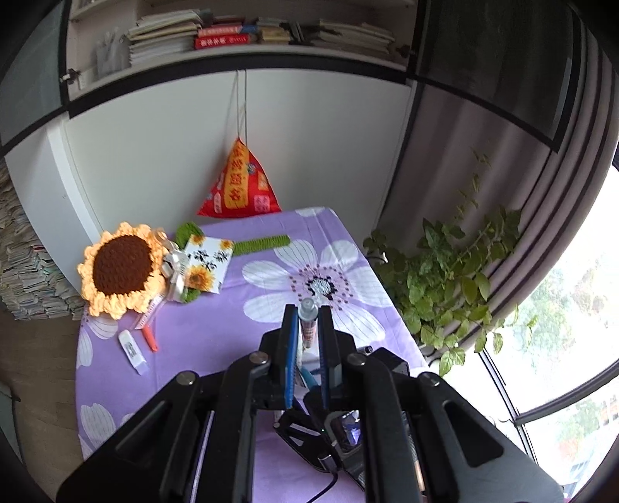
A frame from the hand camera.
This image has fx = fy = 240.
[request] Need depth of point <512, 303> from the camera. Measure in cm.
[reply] 49.6
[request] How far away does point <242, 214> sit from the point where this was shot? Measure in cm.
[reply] 53.0
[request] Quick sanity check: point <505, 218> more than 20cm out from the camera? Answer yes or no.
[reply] Yes
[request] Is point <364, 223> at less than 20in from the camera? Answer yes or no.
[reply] No
